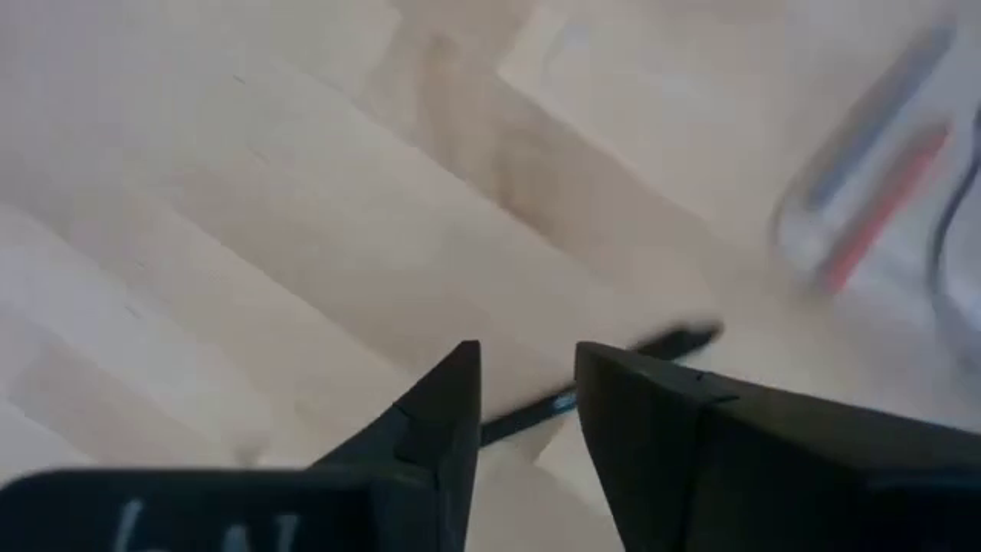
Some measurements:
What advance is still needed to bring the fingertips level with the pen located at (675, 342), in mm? Along the tool axis, the pen located at (675, 342) sits beyond the tool tip by 113 mm.
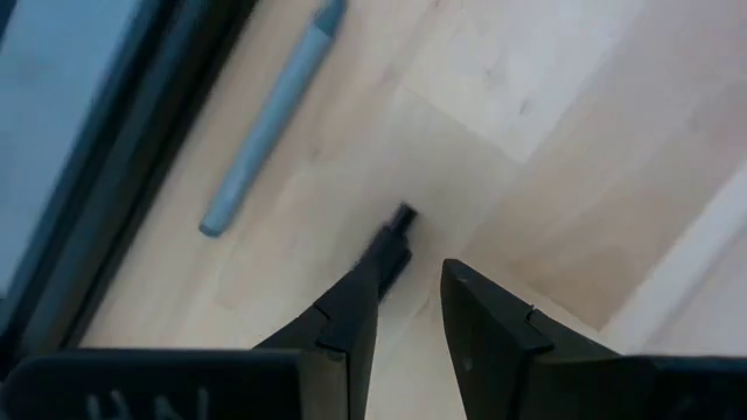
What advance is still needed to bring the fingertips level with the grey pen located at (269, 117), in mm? Along the tool axis, the grey pen located at (269, 117) sits beyond the tool tip by 26 mm.
